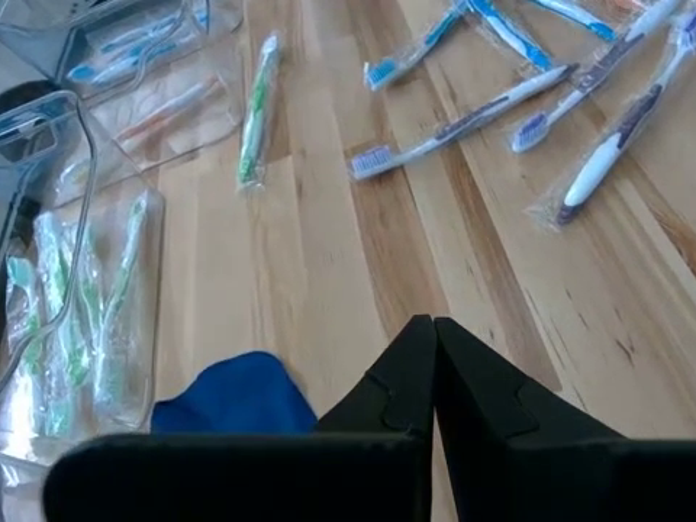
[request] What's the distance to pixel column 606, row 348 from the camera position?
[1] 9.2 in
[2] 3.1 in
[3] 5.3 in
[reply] 1
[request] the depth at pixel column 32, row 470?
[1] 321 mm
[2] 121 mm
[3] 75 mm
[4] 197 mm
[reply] 1
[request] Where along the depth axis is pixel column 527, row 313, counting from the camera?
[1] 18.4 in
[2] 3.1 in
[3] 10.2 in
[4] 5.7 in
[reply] 3
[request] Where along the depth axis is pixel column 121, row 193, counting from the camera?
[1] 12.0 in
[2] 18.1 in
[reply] 2
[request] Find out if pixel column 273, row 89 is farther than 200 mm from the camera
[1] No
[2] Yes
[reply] 2
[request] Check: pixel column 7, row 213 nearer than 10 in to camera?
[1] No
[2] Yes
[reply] 1
